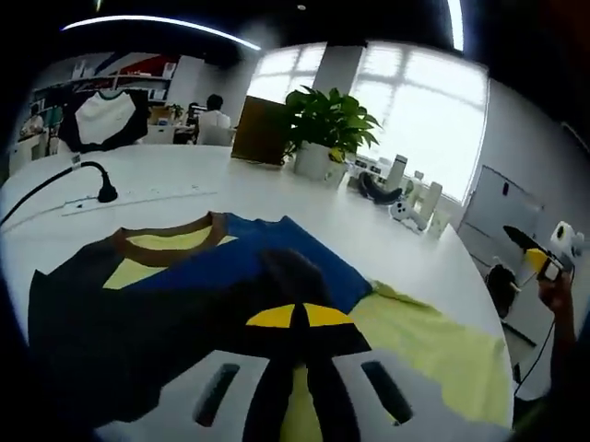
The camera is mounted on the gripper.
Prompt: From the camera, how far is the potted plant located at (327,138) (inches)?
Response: About 26.1 inches.

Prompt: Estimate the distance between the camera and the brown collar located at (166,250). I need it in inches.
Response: About 5.8 inches.

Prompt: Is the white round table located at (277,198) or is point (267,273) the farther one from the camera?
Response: The white round table located at (277,198).

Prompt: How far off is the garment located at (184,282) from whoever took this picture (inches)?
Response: About 5.0 inches.

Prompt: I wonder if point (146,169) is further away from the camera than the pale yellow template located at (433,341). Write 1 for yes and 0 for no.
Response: 1

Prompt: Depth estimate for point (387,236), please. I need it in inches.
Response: About 15.2 inches.

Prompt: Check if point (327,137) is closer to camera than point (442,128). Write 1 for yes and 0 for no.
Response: 1

